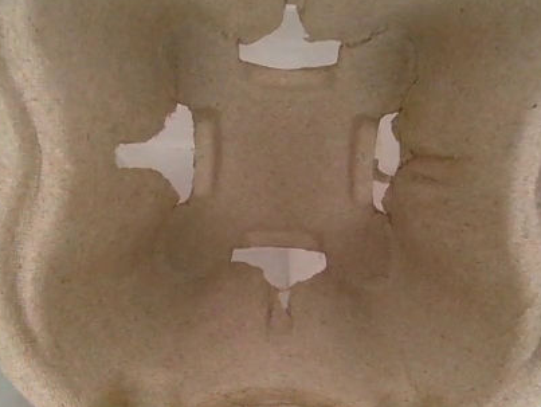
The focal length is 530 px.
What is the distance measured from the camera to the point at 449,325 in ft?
0.33

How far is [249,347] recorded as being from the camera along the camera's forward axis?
0.327ft

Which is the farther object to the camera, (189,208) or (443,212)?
(189,208)

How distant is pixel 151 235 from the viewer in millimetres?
117

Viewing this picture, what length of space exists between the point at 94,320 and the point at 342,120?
0.07m

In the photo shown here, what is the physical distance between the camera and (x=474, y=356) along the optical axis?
0.301 ft

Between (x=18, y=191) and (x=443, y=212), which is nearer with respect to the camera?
(x=18, y=191)

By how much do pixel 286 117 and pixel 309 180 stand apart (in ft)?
0.05

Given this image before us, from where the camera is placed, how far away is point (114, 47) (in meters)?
0.10

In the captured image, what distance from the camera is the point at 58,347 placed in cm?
8.8

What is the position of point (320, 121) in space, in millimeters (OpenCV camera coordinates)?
(12, -19, 124)

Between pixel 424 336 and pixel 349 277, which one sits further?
pixel 349 277

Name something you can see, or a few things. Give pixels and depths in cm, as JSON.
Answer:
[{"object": "pulp cup carrier", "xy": [283, 187], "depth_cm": 12.7}]

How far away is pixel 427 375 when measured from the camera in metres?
0.09

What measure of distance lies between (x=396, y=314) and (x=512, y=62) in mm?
53

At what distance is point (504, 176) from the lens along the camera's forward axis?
8.9 centimetres

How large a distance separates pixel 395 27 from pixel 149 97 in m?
0.05

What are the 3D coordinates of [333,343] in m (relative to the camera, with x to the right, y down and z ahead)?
(0.012, 0.027, 0.102)
